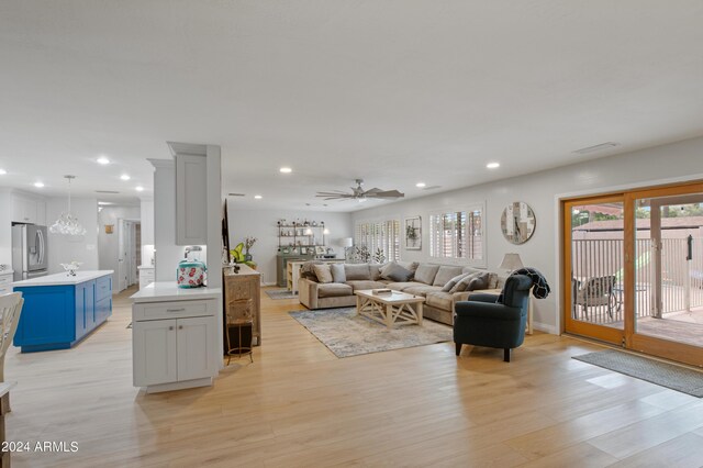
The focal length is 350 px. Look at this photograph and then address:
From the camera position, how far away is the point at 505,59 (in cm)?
206

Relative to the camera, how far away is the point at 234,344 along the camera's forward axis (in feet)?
13.9

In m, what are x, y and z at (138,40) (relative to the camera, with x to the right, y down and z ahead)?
(-1.09, -0.99, 1.80)

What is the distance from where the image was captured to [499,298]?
4.31 meters

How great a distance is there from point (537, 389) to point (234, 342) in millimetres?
3292

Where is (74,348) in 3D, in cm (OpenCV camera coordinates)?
(-360, 149, 457)

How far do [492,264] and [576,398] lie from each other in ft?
11.2

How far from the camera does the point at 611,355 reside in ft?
13.8

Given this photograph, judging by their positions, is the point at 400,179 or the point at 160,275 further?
the point at 400,179

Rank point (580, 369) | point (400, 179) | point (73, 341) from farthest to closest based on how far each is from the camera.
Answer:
1. point (400, 179)
2. point (73, 341)
3. point (580, 369)

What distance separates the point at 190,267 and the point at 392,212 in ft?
21.6

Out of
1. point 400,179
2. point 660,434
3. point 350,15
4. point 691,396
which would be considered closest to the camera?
point 350,15

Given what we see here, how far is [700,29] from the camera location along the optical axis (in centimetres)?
177

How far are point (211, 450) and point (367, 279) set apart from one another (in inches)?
243

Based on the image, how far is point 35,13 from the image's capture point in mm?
1578

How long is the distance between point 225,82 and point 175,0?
0.82 metres

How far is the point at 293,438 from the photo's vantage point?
2496mm

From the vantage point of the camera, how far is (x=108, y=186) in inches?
246

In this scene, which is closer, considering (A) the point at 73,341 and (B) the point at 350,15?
(B) the point at 350,15

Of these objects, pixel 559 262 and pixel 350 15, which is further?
pixel 559 262

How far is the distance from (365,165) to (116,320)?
5149 millimetres

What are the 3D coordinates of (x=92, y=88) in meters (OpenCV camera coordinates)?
(-1.74, -0.98, 2.37)

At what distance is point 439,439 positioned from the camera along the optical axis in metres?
2.47
